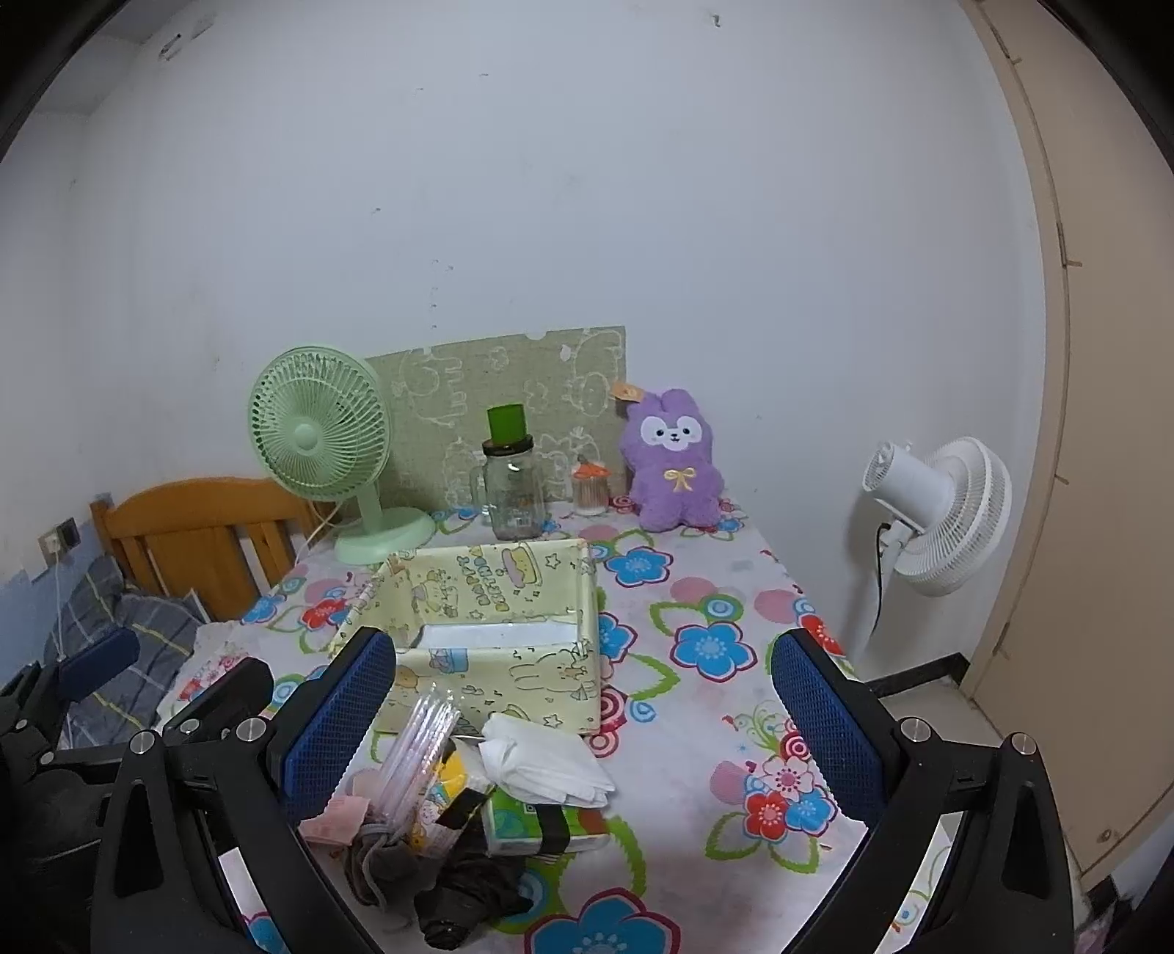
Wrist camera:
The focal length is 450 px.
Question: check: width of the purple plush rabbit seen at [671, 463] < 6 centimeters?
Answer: no

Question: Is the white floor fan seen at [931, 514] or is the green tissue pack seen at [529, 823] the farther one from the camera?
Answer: the white floor fan

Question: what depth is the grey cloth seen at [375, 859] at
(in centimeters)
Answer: 17.5 centimeters

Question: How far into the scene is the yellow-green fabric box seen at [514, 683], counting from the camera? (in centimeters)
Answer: 28.4 centimeters

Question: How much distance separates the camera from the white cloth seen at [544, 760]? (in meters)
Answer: 0.231 meters

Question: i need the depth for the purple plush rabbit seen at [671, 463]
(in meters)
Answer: 0.615 meters

